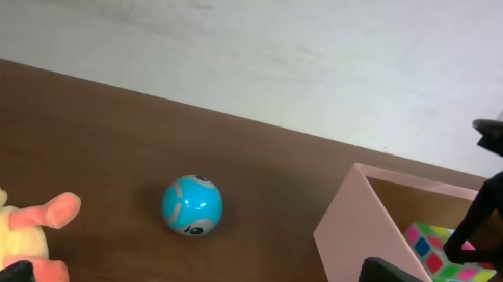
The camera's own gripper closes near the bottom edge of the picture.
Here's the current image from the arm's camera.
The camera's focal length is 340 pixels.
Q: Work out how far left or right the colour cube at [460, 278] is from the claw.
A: 10.1 in to the right.
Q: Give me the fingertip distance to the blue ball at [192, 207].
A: 8.5 in.
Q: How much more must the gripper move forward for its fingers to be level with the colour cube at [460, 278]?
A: 6.8 in.
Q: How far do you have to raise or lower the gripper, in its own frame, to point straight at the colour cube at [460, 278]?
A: 7.0 in down.
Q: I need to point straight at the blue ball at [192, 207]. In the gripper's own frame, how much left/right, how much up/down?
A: 0.3 in to the left, 4.1 in down.
